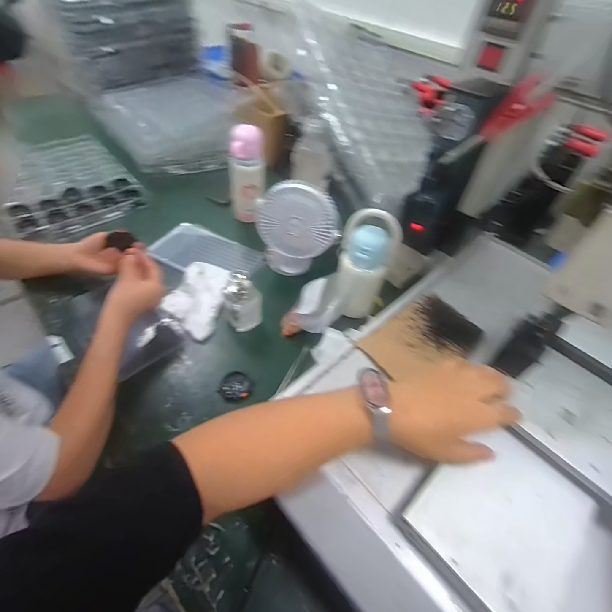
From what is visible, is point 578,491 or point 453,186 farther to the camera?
point 453,186

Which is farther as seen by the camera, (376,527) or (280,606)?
(280,606)

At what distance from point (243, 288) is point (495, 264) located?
45.0cm

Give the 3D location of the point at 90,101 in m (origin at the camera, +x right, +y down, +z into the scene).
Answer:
(-0.724, -0.686, 1.084)

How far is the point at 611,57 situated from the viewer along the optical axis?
1.031ft

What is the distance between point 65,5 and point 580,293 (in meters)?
1.37

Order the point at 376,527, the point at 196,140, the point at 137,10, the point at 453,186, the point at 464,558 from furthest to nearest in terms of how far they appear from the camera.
the point at 137,10 → the point at 196,140 → the point at 453,186 → the point at 376,527 → the point at 464,558

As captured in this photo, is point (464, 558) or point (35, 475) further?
point (35, 475)

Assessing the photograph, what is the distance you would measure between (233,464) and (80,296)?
52.3 centimetres

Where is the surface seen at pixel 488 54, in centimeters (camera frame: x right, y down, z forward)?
(21.9, -30.2, 38.7)

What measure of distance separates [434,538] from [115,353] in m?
0.45

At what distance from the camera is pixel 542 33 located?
13.45 inches

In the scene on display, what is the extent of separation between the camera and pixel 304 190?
582 millimetres

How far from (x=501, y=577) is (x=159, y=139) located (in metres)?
1.03

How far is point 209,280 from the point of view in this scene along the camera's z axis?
0.67 meters

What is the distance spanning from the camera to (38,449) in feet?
1.22

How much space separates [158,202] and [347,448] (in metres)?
0.83

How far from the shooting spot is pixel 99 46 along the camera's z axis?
3.316ft

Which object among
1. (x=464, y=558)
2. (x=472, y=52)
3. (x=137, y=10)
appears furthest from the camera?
(x=137, y=10)

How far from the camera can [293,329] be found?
60.0 cm

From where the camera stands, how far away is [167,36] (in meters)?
1.17

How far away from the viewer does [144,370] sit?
53.2cm

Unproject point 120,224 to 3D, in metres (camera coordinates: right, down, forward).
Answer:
(-0.438, -0.192, 0.762)
